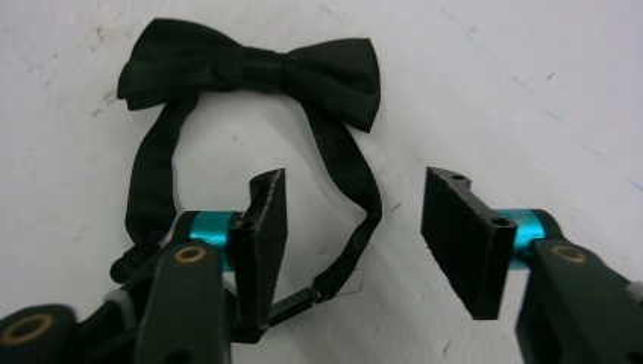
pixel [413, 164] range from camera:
131 mm.
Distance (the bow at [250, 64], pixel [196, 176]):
49 mm.
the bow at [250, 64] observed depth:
127 mm.
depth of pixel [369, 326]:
117 mm.
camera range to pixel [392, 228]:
125 mm.
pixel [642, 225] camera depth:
123 mm.
